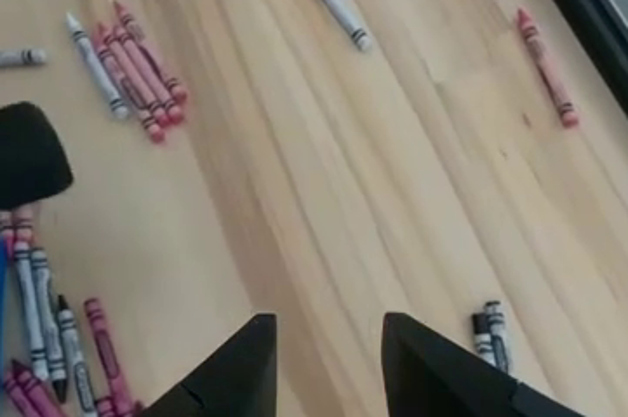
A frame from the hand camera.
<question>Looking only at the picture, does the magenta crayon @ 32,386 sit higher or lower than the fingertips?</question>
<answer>Lower.</answer>
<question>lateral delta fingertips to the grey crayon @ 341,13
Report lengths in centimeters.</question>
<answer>Right by 3.2 centimetres.</answer>
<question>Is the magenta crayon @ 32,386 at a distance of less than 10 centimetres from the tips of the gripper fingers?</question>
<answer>No.</answer>
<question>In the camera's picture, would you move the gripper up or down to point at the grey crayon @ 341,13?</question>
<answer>Up.</answer>
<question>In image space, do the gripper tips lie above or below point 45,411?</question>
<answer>Above.</answer>
